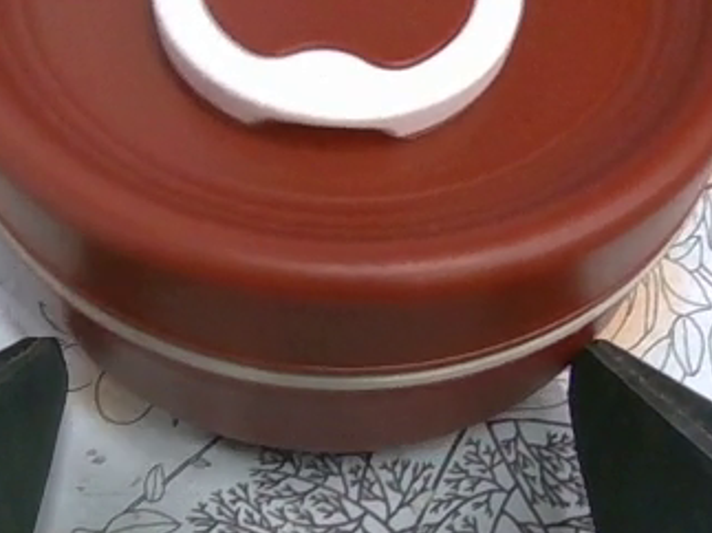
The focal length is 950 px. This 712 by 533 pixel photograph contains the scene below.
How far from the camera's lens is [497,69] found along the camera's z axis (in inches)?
4.61

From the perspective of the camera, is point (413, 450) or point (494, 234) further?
point (413, 450)

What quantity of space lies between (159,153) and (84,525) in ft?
0.227

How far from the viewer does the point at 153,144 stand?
11.2 cm

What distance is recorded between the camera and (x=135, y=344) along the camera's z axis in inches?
4.87

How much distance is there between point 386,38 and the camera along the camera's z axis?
115 millimetres

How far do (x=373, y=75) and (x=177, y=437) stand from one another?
0.074 m

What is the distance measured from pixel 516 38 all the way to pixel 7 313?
10.1 cm

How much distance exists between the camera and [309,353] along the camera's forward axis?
0.369 ft

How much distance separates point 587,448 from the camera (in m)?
0.144

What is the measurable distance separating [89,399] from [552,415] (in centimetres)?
7.8

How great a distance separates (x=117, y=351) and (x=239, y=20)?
0.049m

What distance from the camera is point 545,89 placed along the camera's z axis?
0.118 meters

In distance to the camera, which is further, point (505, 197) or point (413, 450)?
point (413, 450)

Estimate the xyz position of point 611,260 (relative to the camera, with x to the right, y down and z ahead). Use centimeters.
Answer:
(3.0, -0.1, 11.2)

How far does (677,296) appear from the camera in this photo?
172mm

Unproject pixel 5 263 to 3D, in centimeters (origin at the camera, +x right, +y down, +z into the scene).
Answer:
(-6.4, -0.1, 17.1)

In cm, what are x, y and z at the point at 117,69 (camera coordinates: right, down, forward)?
(-3.0, -2.5, 11.7)

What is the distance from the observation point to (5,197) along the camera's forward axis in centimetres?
11.2

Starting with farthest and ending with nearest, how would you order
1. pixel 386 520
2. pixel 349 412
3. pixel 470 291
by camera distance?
pixel 386 520 → pixel 349 412 → pixel 470 291

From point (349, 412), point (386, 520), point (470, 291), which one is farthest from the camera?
point (386, 520)

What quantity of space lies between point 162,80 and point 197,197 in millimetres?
19

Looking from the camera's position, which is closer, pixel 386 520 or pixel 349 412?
pixel 349 412
